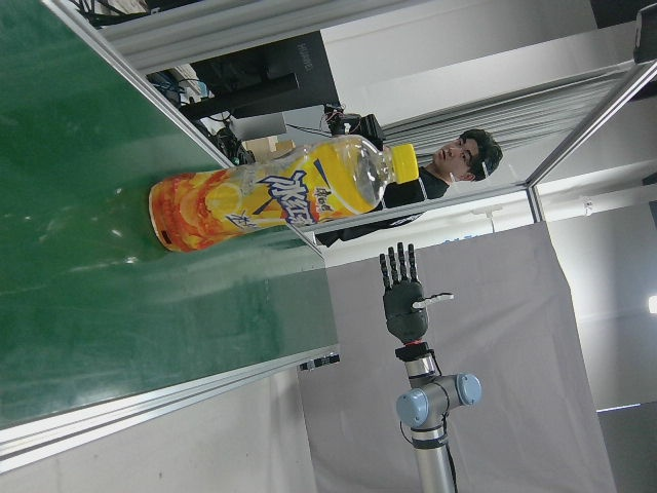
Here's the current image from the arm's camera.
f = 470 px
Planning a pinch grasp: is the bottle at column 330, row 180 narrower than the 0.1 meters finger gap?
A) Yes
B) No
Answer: A
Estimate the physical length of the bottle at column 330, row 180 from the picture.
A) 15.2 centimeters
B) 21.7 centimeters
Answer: B
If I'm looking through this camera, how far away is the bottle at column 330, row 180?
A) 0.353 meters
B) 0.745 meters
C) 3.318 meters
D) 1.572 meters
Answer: A
